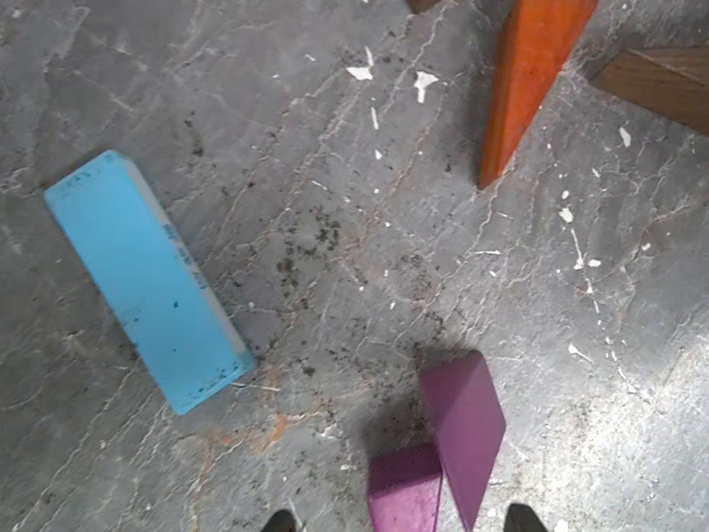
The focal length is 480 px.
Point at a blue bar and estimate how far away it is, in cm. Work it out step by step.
Position in the image: (104, 203)
Edges: (81, 167), (218, 391)
Apparent span = √((218 - 81)² + (391 - 167)²) = 263 px
Real span ≈ 8.6 cm
Distance = focal length · real span / apparent span = 480 · 8.6 / 263 = 15.7 cm
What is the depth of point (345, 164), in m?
0.181
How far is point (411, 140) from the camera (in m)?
0.182
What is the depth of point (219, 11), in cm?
18.0
